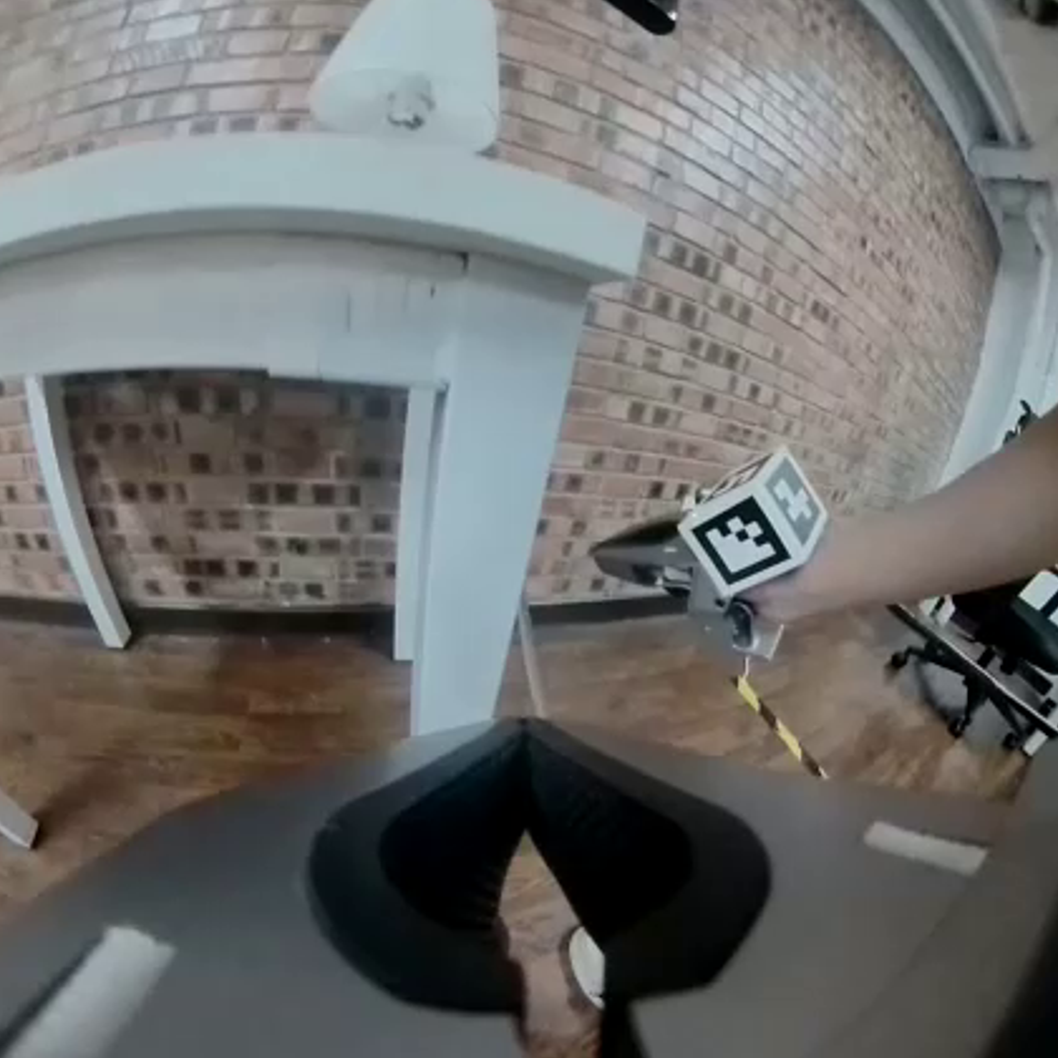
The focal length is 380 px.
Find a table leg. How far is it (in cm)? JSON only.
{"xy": [512, 343], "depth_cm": 13.6}
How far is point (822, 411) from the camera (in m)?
1.029
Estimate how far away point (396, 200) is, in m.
0.085
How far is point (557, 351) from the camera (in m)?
0.141
